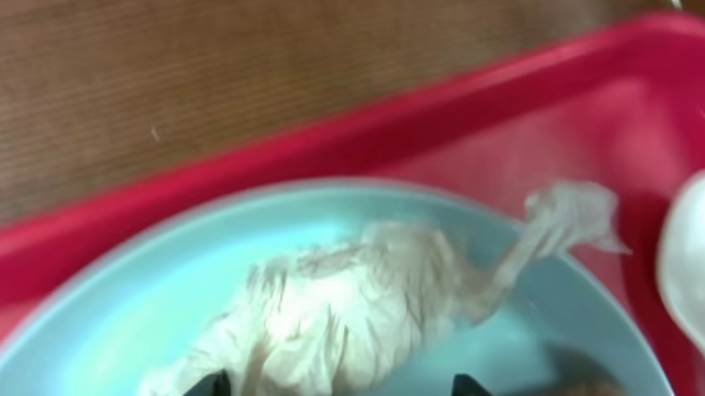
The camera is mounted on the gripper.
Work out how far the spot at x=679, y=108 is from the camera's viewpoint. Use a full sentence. In camera coordinates, the spot at x=679, y=108 has a depth of 16 centimetres.
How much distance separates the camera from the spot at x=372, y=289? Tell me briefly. The depth of the spot at x=372, y=289 is 11 centimetres.
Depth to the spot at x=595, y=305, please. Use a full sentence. From the viewpoint of this photo, the spot at x=595, y=305 is 13 centimetres away.
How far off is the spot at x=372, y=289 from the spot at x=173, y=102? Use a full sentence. The spot at x=372, y=289 lies at a distance from the spot at x=173, y=102 of about 7 centimetres.
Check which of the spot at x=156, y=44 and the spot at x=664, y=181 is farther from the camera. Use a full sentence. When the spot at x=156, y=44 and the spot at x=664, y=181 are compared by camera distance, the farther is the spot at x=664, y=181.
